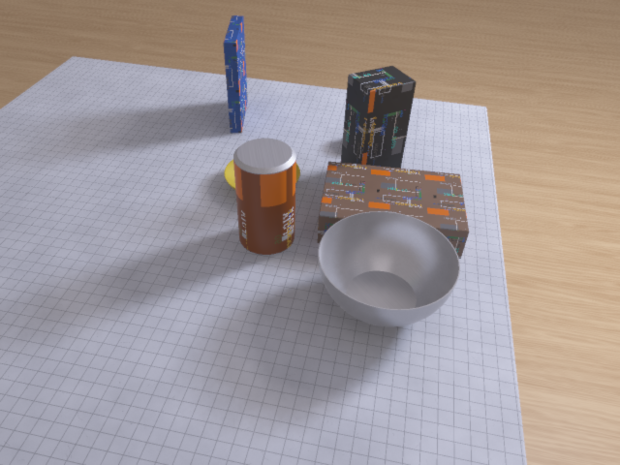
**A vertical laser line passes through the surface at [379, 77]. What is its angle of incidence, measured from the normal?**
0 deg

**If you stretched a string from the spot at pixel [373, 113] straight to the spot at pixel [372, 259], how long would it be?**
18.6 centimeters

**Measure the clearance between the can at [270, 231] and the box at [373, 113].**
12.8 centimeters

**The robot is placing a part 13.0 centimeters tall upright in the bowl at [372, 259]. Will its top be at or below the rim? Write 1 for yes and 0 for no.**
0

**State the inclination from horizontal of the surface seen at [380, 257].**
47 deg

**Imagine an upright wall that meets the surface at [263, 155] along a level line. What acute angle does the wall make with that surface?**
90 deg

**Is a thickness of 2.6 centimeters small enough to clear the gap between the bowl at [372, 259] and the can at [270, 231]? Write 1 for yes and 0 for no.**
1

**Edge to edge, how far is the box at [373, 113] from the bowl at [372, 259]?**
13.4 centimeters

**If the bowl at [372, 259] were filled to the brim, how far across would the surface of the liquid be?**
13.7 centimeters

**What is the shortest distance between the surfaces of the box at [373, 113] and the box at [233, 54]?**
17.3 centimeters

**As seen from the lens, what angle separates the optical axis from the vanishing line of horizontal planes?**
41 deg

